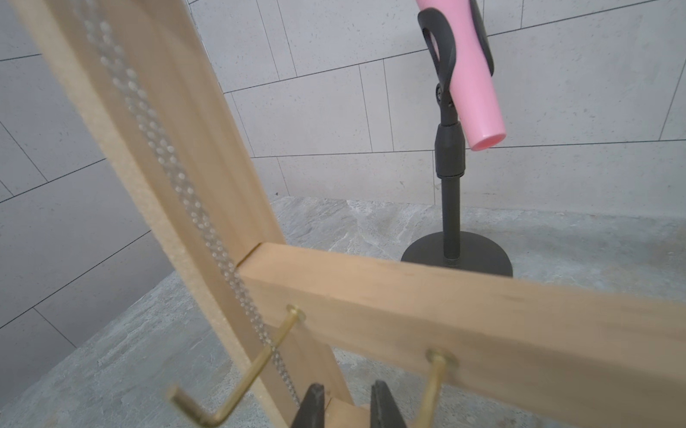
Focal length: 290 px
Give the depth of the spot at pixel (118,258) relative to the camera. Use m. Just the number.
Answer: 0.469
In this picture, how far from the camera is the spot at pixel (371,129), in m? Just the number.
Answer: 0.462
Is the spot at pixel (271,25) set back farther from the camera than the spot at pixel (563,27)?
Answer: Yes.
how far apart the spot at pixel (563,27) and the spot at pixel (474,20)
Use m. Just the number.
Answer: 0.189
In terms of depth, which comes first from the camera: the spot at pixel (499,260) or the spot at pixel (474,20)?
Answer: spot at pixel (474,20)
Report the depth value at the spot at pixel (406,408). Use m. Just the number.
Answer: 0.218
Work out how far the spot at pixel (371,129) is from the spot at pixel (499,260). Use m. Just the number.
Answer: 0.263
Say how far the spot at pixel (118,258) is from the spot at pixel (406,408). Use m. Just the number.
Answer: 0.489
